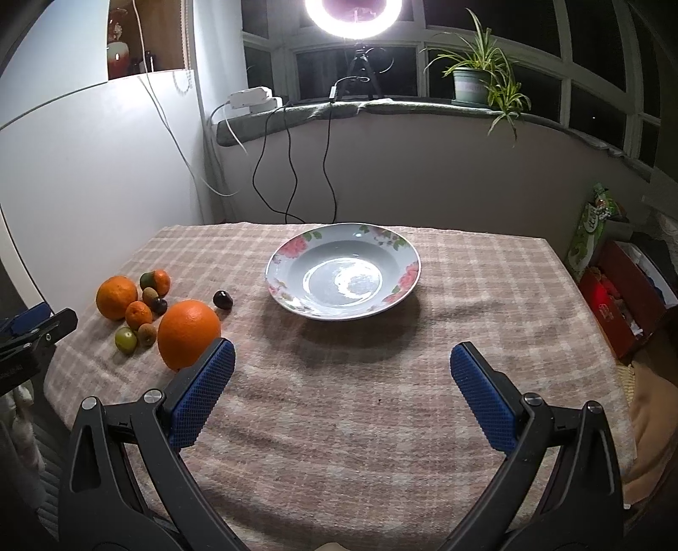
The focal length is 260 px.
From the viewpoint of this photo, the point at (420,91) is 107.2cm away.
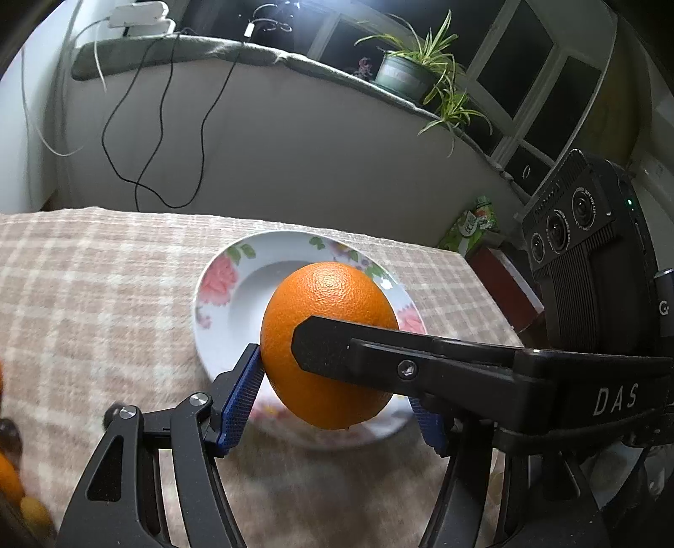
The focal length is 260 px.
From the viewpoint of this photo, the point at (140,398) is 11.3cm away.
